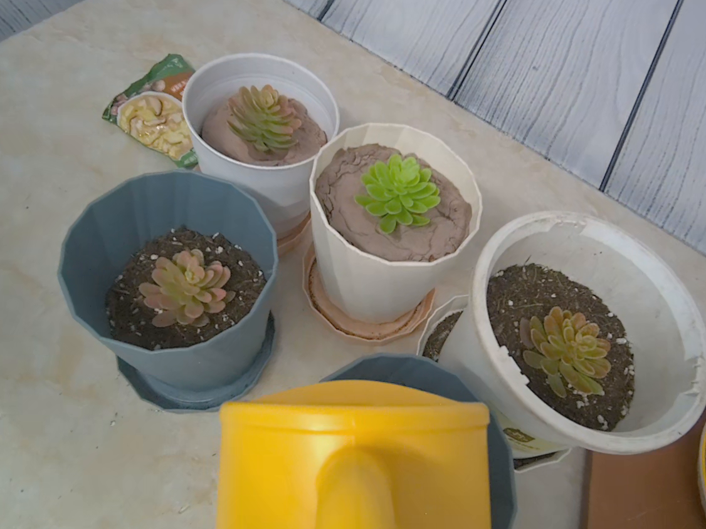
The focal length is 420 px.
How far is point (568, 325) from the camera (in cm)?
30.2
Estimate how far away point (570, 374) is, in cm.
29.6
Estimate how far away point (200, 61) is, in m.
0.551
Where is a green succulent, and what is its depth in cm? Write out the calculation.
Location: (399, 186)
Endpoints: (376, 162), (424, 225)
Span in pixels = sqrt((424 - 376)**2 + (225 - 162)**2) = 79 px
Real span ~ 5.9 cm
Distance from the camera = focal length * real span / span in pixels = 420 * 5.9 / 79 = 31.4 cm
